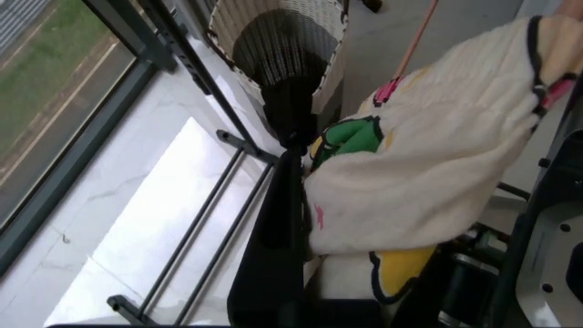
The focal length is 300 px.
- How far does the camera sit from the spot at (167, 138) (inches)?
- About 50.1 inches.
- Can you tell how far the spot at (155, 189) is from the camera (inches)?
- Looks like 47.1 inches.
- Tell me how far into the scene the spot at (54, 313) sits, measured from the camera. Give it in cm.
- Maybe 108.7 centimetres.
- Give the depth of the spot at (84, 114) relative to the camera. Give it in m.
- 1.284 metres or so.
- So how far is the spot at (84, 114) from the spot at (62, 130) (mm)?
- The distance is about 108 millimetres.
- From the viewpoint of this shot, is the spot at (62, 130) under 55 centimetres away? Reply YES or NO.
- NO
